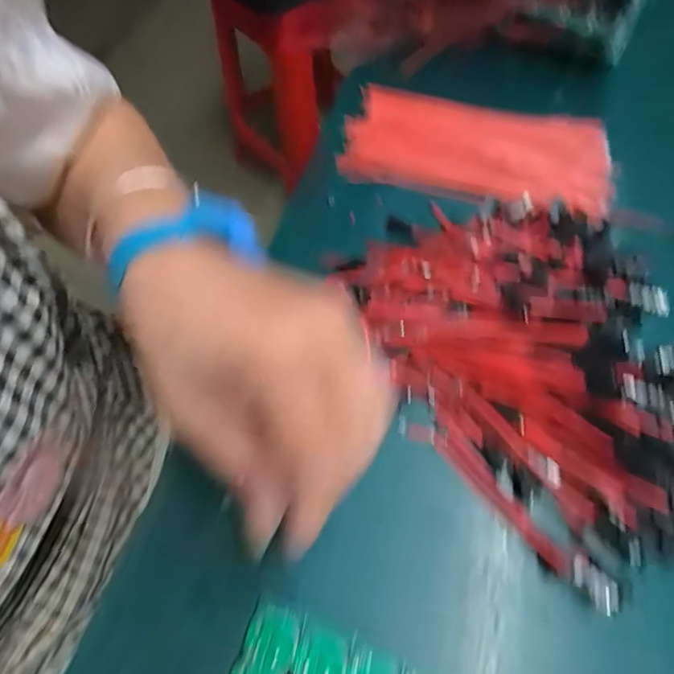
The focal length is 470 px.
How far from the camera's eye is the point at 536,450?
23.2 cm

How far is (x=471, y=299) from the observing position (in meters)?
0.26

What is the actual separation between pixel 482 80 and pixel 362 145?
22.7cm

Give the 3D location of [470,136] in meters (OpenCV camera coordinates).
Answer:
(0.095, -0.142, 0.336)

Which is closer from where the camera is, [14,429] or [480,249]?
[14,429]

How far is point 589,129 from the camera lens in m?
0.34

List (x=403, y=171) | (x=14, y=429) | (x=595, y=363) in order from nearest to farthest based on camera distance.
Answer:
(x=14, y=429) → (x=595, y=363) → (x=403, y=171)

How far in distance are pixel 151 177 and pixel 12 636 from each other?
246 mm

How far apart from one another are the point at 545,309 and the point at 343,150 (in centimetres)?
19.0

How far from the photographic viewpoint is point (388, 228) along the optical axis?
0.32 metres

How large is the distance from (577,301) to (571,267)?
24 millimetres

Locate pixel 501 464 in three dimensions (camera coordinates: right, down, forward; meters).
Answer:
(0.082, 0.063, 0.236)

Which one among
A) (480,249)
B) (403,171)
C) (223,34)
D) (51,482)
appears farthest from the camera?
(223,34)

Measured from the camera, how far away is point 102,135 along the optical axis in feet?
0.89

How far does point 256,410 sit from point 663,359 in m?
0.20

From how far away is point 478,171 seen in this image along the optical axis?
13.19 inches

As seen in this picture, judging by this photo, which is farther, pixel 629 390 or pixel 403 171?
pixel 403 171

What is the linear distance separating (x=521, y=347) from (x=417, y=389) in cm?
5.9

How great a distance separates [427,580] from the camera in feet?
0.71

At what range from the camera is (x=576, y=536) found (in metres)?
0.22

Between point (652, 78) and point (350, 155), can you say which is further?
point (652, 78)

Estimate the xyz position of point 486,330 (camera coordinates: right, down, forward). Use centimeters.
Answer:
(8.1, -0.3, 25.8)

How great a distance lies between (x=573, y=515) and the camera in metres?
0.22
